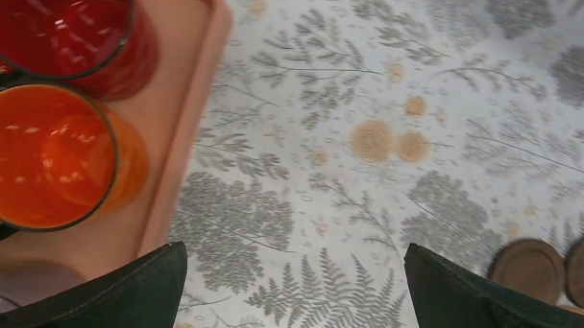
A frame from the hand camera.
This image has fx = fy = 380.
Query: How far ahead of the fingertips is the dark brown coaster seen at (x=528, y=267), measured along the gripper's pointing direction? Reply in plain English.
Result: 12.2 cm in the pointing direction.
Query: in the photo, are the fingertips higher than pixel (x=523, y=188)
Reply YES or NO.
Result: NO.
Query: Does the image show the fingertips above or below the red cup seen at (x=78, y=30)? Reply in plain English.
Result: In the image, the fingertips are below the red cup seen at (x=78, y=30).
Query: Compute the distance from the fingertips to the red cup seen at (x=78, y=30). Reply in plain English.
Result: 26.9 cm, roughly.
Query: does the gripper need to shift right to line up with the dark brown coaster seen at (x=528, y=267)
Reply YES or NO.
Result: YES
